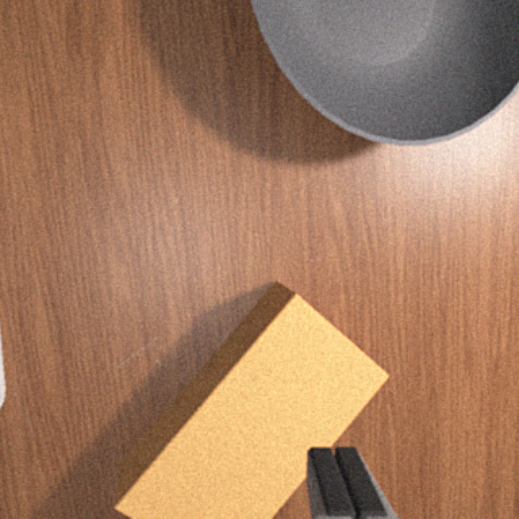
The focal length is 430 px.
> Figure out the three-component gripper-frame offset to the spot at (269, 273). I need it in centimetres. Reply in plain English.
About 1.6 centimetres to the left, 5.3 centimetres up and 13.2 centimetres forward.
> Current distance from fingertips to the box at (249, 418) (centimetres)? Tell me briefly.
Estimated at 10.0 centimetres.
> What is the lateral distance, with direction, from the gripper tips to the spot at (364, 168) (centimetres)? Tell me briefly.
From here, 4.8 centimetres to the right.
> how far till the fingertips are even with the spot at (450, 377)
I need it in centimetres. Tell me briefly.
16.8 centimetres forward.
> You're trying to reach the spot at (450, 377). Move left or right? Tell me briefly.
Right, I think.
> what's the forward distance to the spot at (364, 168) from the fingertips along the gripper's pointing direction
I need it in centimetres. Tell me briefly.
Approximately 14.2 centimetres.
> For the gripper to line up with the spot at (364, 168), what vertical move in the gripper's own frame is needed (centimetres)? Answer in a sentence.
Offset is 12.3 centimetres up.
